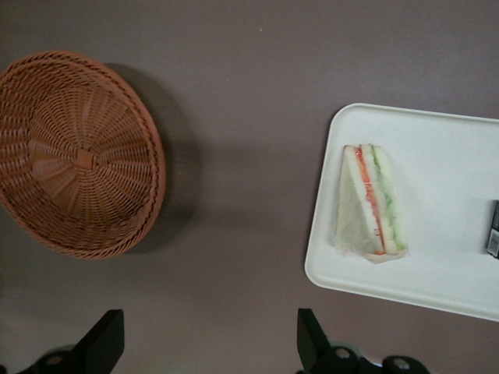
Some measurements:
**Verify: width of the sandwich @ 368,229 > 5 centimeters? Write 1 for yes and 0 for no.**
1

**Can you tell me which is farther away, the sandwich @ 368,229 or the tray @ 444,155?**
Probably the tray.

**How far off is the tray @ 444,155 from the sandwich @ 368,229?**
That's roughly 15.6 centimeters.

